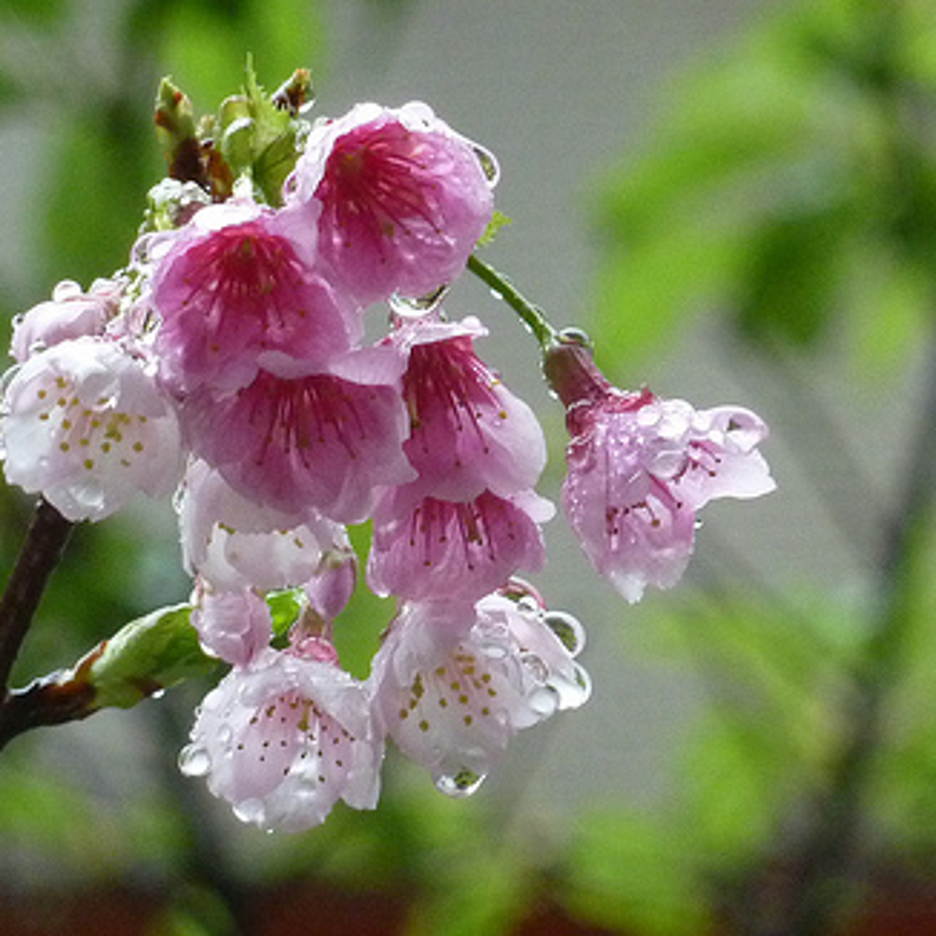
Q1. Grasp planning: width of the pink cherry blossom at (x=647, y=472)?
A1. 21 millimetres

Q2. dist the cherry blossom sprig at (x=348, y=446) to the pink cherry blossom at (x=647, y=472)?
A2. 34 millimetres

